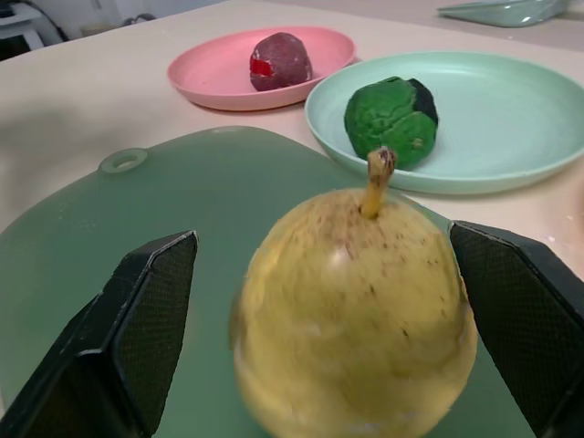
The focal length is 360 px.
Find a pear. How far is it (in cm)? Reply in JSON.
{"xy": [356, 301], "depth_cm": 7.5}
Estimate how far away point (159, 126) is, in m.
0.322
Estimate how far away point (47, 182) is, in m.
0.272
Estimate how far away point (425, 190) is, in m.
0.209
